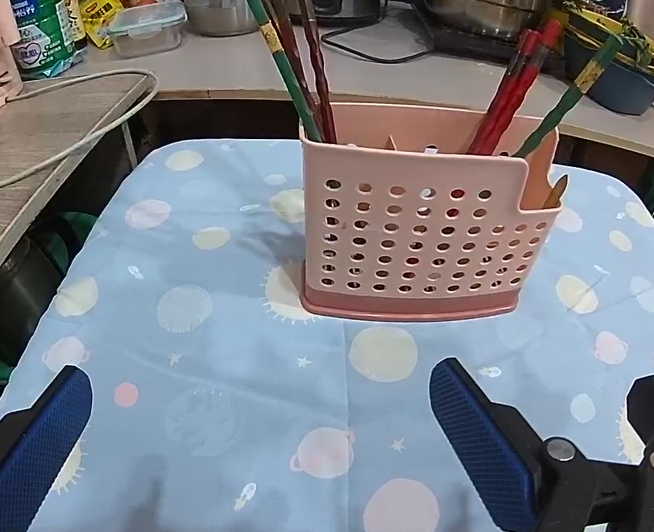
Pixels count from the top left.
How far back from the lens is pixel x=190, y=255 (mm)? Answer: Depth: 361 mm.
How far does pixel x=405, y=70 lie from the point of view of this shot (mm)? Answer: I'd say 603 mm.
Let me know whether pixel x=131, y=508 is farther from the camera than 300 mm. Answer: No
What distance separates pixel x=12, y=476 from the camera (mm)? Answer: 57 mm from the camera.
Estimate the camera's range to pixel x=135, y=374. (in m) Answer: It's roughly 0.276 m from the lens.
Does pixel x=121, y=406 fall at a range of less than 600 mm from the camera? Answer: Yes
